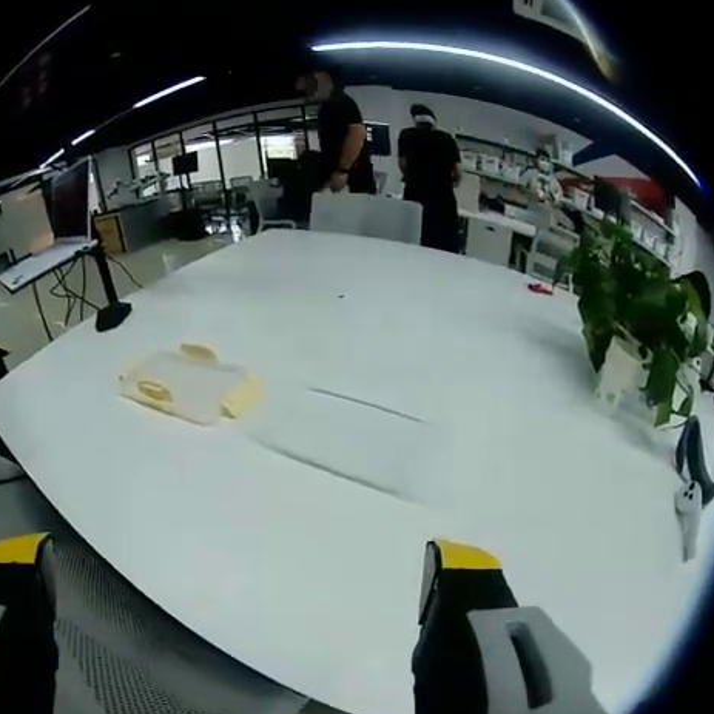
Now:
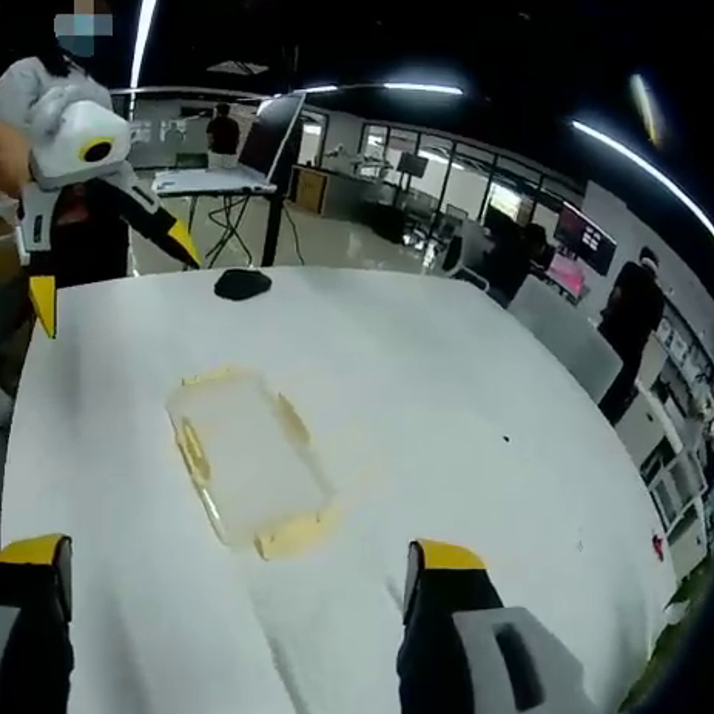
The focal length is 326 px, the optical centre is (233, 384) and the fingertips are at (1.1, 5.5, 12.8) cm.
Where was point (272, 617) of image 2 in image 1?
[272, 442]
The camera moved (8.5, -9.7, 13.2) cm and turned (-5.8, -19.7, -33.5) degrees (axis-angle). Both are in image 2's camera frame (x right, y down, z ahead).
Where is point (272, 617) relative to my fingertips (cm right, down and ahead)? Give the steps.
In image 1: (272, 442)
Lens distortion: too large to triangulate
Depth by eye ≈ 18.5 cm
Right of the camera ≈ 2.7 cm
Down from the camera ≈ 16.3 cm
Offset = (right, down, depth) − fingertips = (2.7, 16.3, 18.5) − (1.1, 5.5, 12.8) = (1.6, 10.8, 5.7) cm
Between the fingers? no
